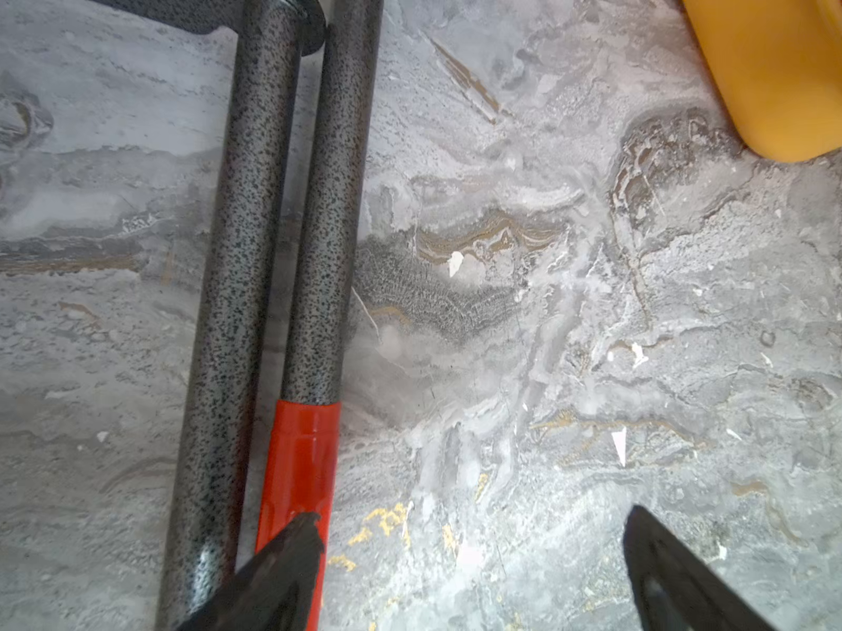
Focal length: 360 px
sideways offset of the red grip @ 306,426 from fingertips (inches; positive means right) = -2.5
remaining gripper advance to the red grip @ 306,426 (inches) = 1.6
